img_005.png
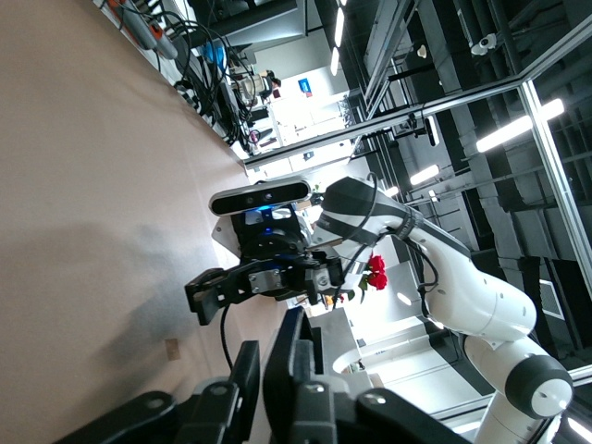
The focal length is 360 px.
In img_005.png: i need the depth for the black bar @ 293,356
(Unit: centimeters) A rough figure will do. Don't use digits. fifteen centimetres
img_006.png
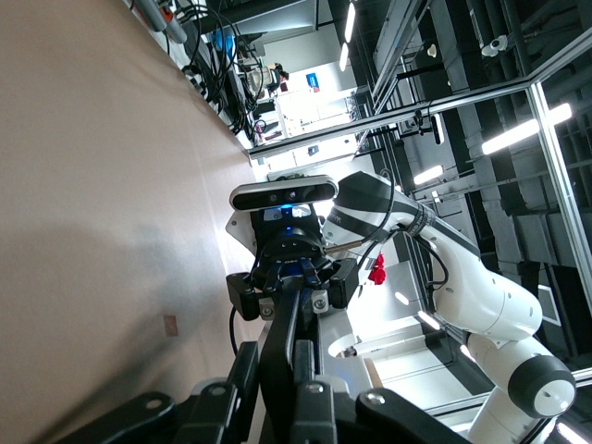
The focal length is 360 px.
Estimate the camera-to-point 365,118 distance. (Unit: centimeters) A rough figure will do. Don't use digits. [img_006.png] one hundred forty-one centimetres
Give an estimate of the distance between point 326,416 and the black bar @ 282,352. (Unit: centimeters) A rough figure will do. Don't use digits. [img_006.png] five centimetres
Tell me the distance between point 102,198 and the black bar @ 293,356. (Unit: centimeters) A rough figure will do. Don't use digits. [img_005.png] twenty-nine centimetres
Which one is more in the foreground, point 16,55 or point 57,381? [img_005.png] point 57,381
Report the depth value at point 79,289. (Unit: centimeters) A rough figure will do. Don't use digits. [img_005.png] twenty-eight centimetres
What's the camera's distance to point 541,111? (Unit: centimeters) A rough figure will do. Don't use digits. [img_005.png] one hundred thirty-eight centimetres
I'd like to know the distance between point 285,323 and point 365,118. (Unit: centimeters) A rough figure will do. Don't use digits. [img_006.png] one hundred thirty-five centimetres
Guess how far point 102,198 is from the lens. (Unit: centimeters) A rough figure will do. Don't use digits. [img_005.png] thirty-five centimetres
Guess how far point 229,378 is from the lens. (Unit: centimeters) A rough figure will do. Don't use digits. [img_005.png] thirteen centimetres
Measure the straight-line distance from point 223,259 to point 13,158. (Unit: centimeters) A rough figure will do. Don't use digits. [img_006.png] forty-seven centimetres
